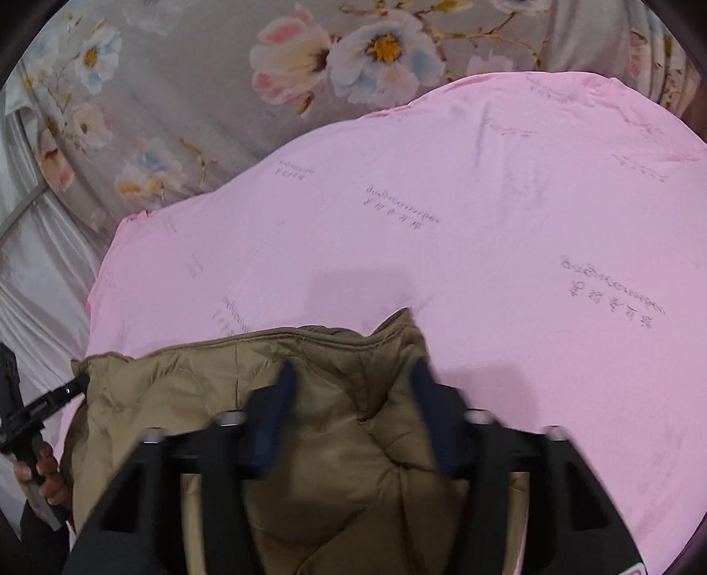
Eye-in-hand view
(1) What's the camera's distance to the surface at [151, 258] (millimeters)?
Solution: 477 mm
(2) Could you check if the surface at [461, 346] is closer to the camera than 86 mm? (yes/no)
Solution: No
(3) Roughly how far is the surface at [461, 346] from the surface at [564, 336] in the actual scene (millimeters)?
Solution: 70 mm
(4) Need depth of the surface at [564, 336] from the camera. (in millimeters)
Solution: 134 mm
